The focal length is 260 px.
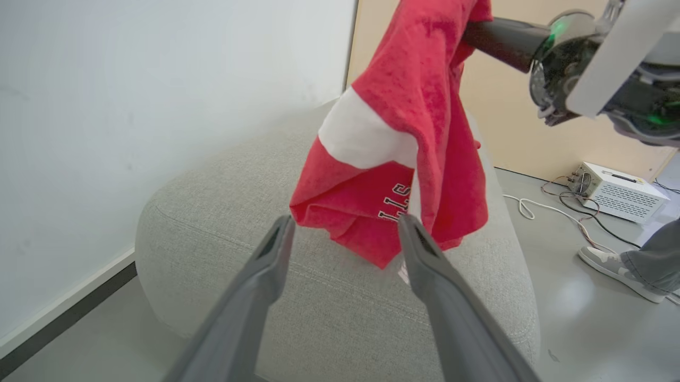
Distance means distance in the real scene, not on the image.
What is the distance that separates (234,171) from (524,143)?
1486mm

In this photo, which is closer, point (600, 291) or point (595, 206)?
point (600, 291)

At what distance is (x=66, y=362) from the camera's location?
43.5 centimetres

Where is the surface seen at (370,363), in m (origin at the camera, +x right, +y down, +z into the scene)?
(0.033, 0.176, 0.279)

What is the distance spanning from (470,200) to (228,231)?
0.270 meters

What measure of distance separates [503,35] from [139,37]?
600 mm

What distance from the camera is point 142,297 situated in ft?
1.861

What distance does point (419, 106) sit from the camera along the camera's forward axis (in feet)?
0.454

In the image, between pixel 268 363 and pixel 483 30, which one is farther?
pixel 268 363

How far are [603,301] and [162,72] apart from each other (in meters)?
1.384

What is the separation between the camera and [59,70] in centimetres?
36.8

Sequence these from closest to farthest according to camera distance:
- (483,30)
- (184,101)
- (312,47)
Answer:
(483,30), (184,101), (312,47)

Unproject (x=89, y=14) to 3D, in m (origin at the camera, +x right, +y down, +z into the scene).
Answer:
(-0.396, -0.299, 0.380)

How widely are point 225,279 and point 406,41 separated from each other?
30.3 centimetres

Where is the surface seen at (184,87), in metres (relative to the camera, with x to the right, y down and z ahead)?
(-0.360, -0.267, 0.590)

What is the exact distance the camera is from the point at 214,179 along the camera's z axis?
0.377 meters

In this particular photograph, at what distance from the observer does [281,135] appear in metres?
0.506

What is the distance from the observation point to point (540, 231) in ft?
3.559

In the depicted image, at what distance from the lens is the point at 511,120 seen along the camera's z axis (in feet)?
4.251

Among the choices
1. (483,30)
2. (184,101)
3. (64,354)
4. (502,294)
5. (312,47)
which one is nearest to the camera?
(483,30)

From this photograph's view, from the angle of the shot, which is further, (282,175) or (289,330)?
(282,175)

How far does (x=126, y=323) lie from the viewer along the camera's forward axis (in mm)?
516

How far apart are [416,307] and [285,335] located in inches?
6.12
